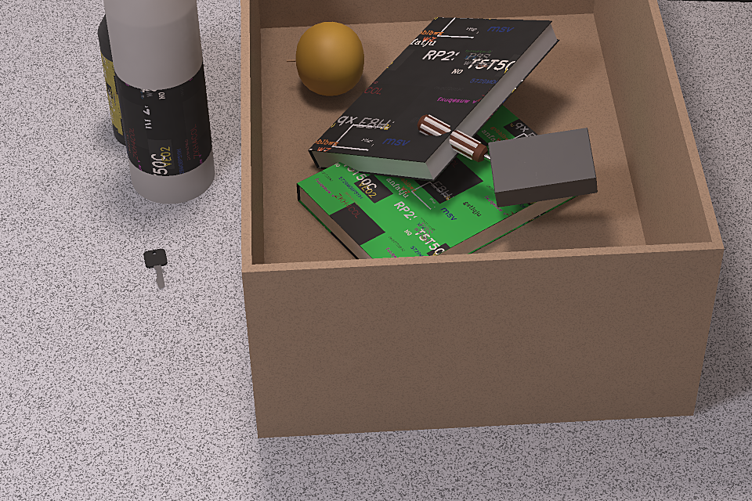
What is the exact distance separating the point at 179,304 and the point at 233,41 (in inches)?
16.00

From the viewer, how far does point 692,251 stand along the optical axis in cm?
145.7

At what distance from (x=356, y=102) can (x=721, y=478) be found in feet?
1.891

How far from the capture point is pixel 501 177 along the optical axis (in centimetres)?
170.8

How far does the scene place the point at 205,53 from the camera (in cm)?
198.7

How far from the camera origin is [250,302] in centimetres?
147.1

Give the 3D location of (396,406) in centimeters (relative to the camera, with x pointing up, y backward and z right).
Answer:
(-14.1, -158.1, 1.9)

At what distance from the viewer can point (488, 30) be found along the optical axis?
6.179 feet

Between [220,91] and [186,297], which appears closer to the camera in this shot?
[186,297]

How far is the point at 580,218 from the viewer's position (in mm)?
1790

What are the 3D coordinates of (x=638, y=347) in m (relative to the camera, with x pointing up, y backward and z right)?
(-0.085, -1.541, 0.230)

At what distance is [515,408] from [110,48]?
562 millimetres

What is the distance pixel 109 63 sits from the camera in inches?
70.95

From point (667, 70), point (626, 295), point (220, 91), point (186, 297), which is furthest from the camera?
point (220, 91)

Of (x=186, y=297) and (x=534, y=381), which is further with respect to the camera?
(x=186, y=297)

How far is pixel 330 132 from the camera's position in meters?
1.844

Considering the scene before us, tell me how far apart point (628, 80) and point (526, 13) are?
24.1 cm

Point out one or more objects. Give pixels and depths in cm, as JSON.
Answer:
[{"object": "book", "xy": [439, 86], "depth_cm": 182.9}, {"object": "screwdriver", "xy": [456, 138], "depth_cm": 174.8}]
